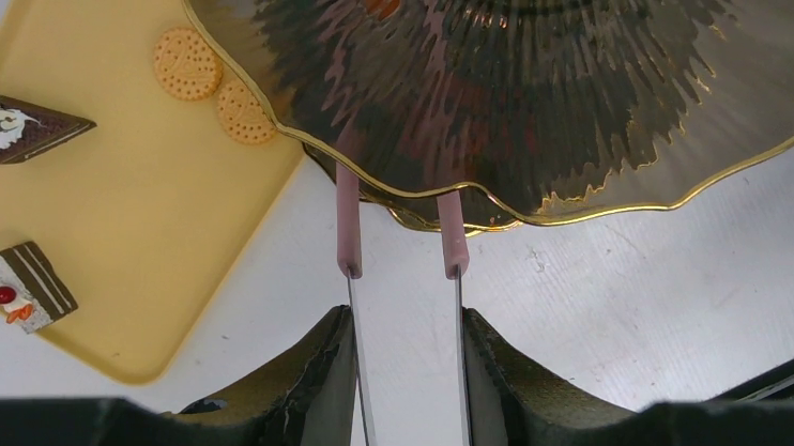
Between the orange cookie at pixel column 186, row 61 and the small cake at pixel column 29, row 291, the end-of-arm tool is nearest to the orange cookie.
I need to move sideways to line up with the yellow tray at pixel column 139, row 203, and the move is 21.7 centimeters to the left.
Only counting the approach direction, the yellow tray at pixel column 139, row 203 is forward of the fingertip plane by 18.5 centimeters.
